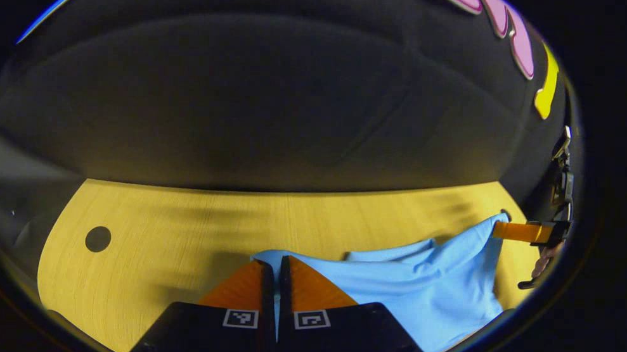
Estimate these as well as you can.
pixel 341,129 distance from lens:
7 inches
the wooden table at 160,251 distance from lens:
8 inches
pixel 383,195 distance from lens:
14 inches
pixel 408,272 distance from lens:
9 inches
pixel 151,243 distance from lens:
8 inches
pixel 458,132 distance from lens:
8 inches
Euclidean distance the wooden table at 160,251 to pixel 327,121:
10 inches
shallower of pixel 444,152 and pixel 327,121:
pixel 327,121
